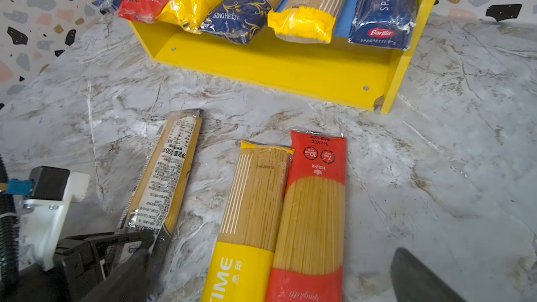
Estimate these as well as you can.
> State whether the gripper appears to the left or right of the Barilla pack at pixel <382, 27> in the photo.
left
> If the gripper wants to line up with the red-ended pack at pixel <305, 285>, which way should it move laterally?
right
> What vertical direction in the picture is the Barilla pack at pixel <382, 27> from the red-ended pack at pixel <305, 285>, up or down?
up
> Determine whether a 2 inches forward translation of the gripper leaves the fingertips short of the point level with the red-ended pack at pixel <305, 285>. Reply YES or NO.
YES
